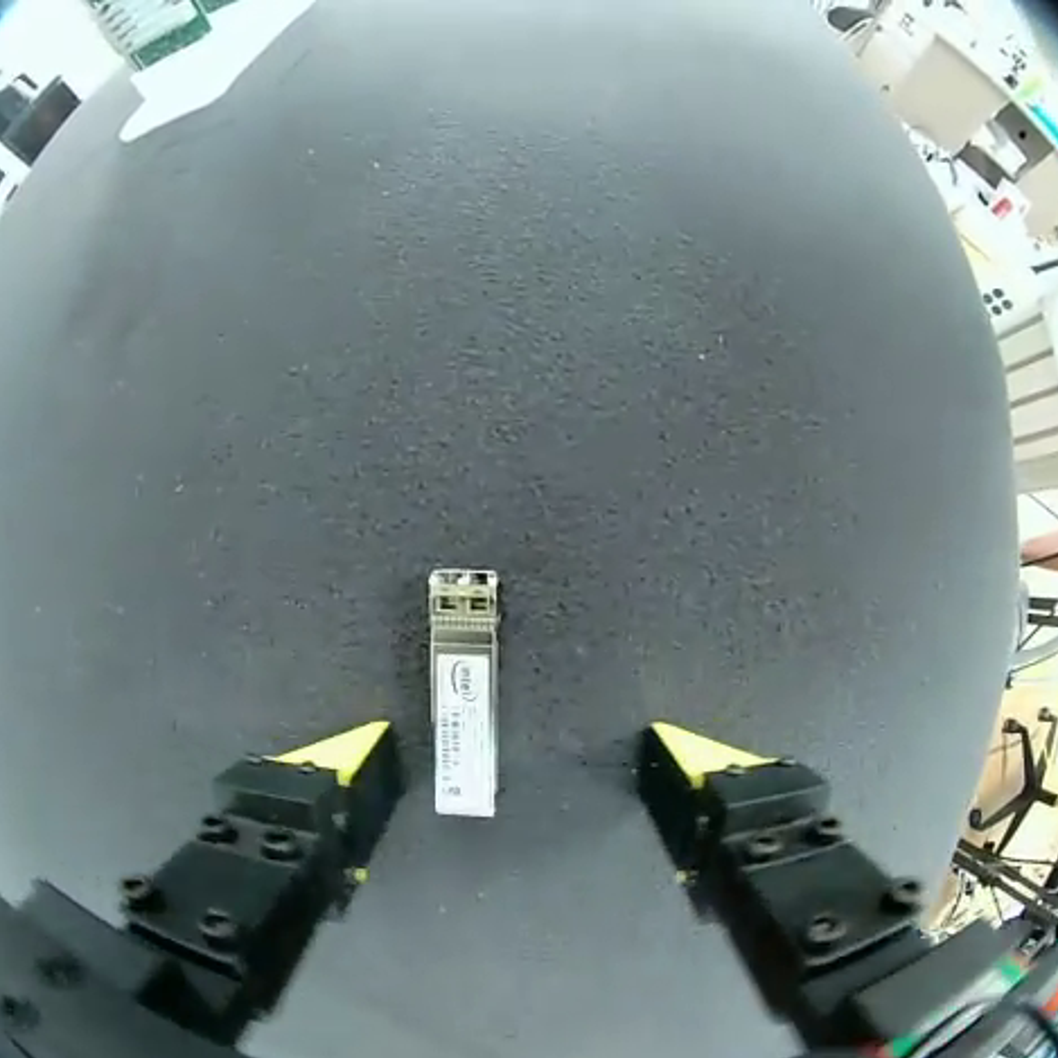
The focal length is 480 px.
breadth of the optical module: 1.4 centimeters
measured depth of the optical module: 9.3 centimeters
